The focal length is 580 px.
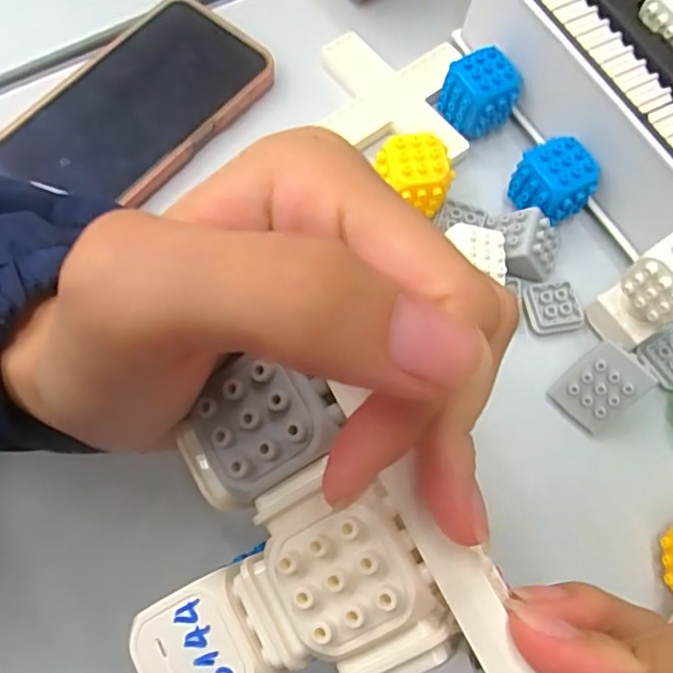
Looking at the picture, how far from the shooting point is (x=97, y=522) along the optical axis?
0.253 metres

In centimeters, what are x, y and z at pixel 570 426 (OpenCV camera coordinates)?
(11.6, 4.7, 29.6)

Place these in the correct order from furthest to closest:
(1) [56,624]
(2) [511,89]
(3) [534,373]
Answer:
(2) [511,89], (3) [534,373], (1) [56,624]

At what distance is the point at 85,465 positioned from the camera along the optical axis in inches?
10.43

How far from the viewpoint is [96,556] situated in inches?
9.69

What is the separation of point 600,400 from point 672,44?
188mm

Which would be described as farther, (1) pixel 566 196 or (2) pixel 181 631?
(1) pixel 566 196

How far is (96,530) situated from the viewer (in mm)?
252

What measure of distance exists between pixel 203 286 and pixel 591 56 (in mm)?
308

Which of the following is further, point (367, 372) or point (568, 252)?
point (568, 252)

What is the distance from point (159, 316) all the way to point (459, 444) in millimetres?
62

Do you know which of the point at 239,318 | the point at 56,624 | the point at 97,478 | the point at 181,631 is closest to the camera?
the point at 239,318

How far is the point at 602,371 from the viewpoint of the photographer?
0.921 ft

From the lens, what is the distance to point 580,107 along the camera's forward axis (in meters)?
0.325

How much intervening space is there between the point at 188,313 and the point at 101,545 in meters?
0.211

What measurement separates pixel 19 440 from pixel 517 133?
0.318 meters

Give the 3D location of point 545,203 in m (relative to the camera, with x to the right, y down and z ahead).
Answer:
(0.105, -0.065, 0.316)

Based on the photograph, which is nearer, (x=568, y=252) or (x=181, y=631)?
(x=181, y=631)

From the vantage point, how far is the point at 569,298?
315 millimetres

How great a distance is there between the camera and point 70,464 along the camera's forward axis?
0.265 metres

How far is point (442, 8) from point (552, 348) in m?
0.262

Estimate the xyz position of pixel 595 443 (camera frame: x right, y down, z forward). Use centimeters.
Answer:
(12.7, 5.4, 29.0)

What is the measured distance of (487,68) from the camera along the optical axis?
0.336m
